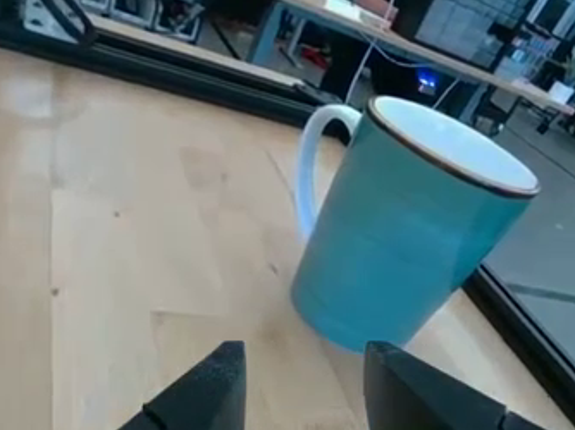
Which half of the photo would a careless crop have to discard to lose the mug, left or right? Answer in JSON.

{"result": "right"}

Which border of the frame, left or right, lies furthest from the mug? Answer in JSON.

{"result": "left"}

